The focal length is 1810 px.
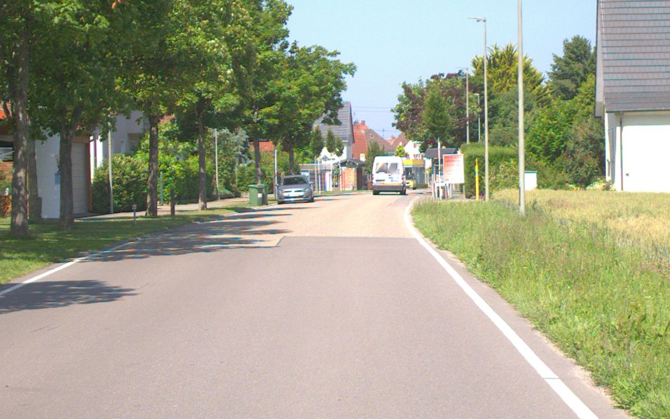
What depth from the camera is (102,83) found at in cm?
4098

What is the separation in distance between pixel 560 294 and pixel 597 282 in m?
0.49

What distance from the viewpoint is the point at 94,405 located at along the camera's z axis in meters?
11.7

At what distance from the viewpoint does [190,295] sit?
71.7ft

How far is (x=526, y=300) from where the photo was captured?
20488mm

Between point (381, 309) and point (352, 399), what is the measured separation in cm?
742

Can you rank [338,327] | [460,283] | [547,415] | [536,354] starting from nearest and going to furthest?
[547,415], [536,354], [338,327], [460,283]

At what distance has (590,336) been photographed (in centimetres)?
1540

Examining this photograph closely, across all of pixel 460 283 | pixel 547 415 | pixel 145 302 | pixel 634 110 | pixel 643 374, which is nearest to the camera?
pixel 547 415

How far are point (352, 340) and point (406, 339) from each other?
60 cm

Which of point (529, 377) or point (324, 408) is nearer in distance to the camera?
point (324, 408)

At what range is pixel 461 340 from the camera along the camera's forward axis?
15.9m

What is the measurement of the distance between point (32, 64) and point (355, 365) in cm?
2791

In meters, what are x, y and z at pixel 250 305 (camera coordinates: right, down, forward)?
(-0.92, 1.04, 19.78)

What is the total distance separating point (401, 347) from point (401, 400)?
11.3 ft

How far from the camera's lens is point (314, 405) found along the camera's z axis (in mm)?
11762

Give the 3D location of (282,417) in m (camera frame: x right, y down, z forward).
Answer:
(-0.32, 1.28, 11.21)

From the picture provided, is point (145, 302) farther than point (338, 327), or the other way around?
point (145, 302)

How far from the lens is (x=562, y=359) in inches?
571

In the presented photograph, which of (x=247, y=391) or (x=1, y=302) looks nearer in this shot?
(x=247, y=391)

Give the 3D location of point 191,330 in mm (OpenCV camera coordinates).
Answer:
(-1332, 1119, 16883)

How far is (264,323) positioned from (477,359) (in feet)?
11.9

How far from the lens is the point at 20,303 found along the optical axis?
21327 mm
